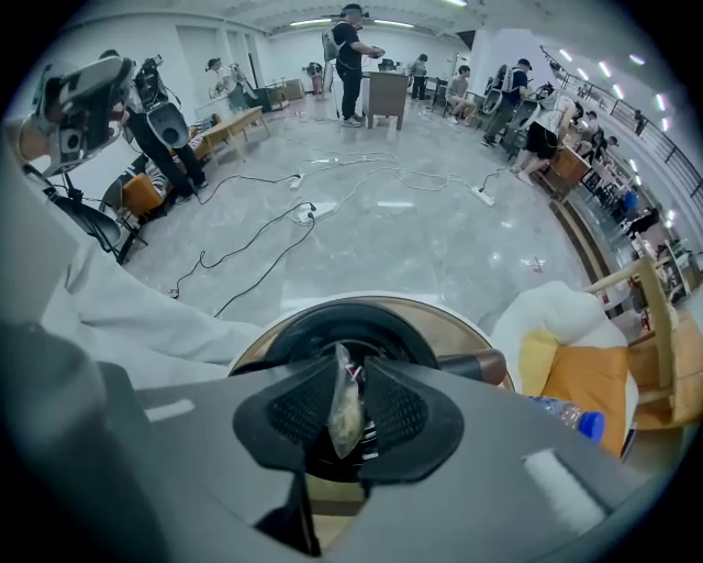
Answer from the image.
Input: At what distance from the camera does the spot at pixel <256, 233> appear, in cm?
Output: 98.2 centimetres.
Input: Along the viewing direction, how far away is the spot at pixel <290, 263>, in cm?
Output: 87.4 centimetres.
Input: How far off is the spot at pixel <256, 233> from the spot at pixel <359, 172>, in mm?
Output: 959 millimetres.
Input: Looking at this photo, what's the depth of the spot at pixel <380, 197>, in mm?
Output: 1110 millimetres.
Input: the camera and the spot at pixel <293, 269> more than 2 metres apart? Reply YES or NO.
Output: NO.
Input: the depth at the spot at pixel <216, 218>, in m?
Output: 1.085 metres.
